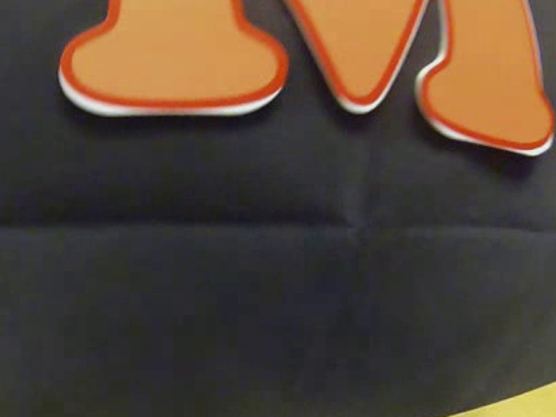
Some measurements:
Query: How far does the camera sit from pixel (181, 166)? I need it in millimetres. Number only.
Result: 257
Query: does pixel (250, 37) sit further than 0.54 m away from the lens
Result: No
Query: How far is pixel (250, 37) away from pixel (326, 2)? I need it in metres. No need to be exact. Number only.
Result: 0.06
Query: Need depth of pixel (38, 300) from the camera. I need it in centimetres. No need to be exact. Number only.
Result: 26
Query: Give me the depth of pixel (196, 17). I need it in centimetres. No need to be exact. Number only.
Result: 23
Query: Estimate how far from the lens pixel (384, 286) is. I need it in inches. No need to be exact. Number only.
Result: 14
